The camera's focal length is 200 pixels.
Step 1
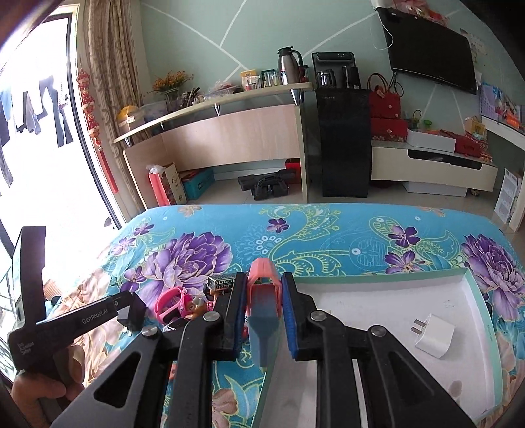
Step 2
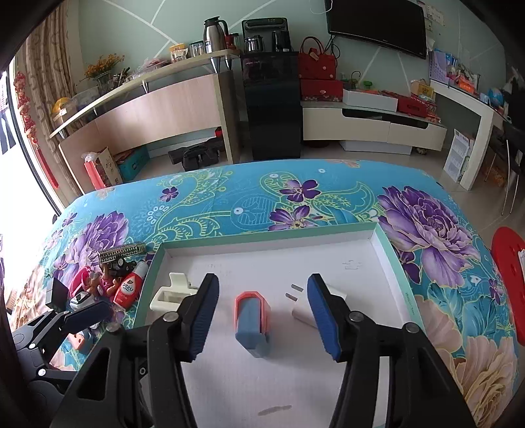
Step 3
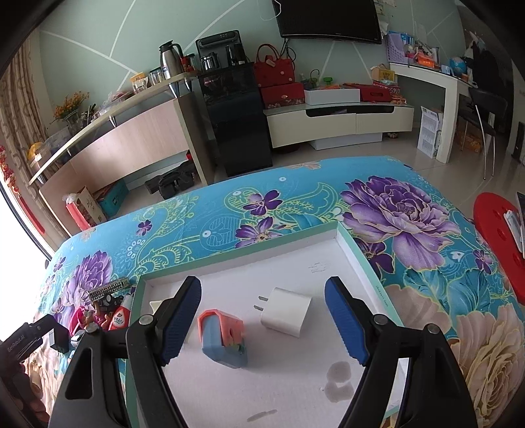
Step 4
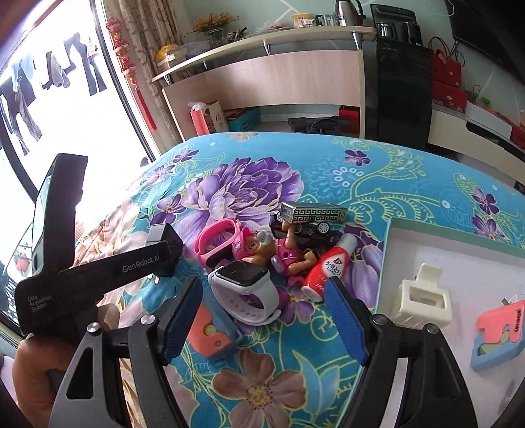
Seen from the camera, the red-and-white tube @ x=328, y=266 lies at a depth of 16.5 cm.
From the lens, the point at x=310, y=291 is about 15.6 cm away.
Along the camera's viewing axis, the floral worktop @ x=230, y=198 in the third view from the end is 33.4 cm out.
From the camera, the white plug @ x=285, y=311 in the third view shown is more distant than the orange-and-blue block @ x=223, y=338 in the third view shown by 4.8 cm.
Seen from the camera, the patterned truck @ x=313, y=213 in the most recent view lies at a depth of 18.5 cm.
